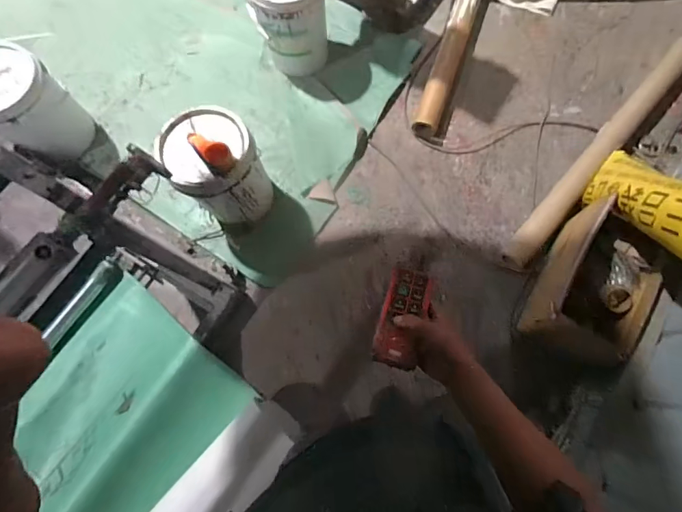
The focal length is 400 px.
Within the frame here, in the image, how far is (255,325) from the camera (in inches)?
61.12

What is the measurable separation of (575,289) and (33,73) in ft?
7.076

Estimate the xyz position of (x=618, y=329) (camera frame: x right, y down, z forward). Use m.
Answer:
(0.916, 0.243, 1.229)

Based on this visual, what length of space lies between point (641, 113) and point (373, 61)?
1.205 m

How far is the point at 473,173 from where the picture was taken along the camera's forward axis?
5.444 ft

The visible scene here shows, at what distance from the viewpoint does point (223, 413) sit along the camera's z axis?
1545 millimetres

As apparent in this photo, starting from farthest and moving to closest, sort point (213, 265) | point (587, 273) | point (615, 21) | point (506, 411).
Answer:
point (615, 21), point (213, 265), point (587, 273), point (506, 411)

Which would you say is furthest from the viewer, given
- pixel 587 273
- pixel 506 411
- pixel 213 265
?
pixel 213 265

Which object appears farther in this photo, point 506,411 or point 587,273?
point 587,273

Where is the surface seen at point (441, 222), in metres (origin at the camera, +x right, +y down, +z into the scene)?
(0.420, -0.138, 1.613)

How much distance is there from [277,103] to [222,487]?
1.499m

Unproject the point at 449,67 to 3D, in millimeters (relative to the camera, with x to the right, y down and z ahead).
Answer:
(489, -843, 1734)

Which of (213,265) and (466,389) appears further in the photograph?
(213,265)

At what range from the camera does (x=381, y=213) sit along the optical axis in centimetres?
163.5

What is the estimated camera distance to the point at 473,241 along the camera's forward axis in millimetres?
1578

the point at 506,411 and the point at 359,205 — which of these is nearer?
the point at 506,411

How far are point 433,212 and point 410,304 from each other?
3.497ft

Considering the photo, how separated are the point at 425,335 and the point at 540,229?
116.1 centimetres

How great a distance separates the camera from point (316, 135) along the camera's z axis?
5.791 ft

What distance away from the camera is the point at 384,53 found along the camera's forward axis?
1853 mm

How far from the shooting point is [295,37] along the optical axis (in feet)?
5.353

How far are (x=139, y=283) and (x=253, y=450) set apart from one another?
0.778 m

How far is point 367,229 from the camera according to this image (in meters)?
1.614
